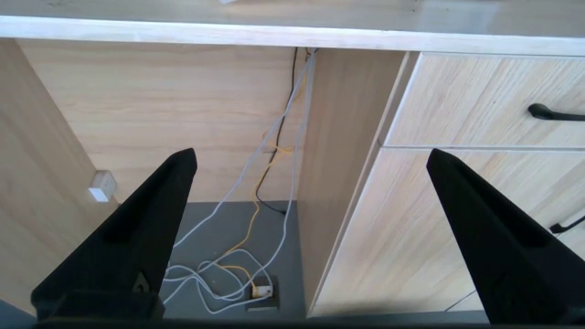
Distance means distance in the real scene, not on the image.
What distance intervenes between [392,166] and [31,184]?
0.862 meters

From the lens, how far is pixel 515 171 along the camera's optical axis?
0.425m

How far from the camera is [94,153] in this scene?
98.8 cm

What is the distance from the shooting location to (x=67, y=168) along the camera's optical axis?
34.71 inches

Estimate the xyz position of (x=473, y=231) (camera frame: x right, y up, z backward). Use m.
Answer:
(0.059, -0.020, -0.100)

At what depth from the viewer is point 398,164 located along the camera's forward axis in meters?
0.395

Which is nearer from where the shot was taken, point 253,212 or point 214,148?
point 214,148

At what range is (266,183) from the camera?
114.3 centimetres

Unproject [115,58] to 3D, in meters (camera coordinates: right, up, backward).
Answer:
(-0.448, 0.285, -0.759)

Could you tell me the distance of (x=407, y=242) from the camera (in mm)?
574

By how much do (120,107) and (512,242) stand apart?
3.229 feet

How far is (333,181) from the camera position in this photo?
601 mm

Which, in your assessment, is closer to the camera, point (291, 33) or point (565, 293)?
point (565, 293)

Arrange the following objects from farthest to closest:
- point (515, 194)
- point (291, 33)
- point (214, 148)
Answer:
point (214, 148)
point (515, 194)
point (291, 33)

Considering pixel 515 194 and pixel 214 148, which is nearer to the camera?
pixel 515 194

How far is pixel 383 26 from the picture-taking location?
26.0cm

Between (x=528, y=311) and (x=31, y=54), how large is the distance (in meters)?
1.017

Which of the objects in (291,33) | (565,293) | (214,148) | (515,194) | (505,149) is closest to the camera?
(565,293)

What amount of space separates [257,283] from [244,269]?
0.069m

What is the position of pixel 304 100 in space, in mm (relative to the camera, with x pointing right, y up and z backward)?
(31, 202, -867)

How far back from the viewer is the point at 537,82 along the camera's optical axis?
12.25 inches

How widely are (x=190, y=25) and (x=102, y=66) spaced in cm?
69.5

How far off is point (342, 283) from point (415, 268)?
167mm
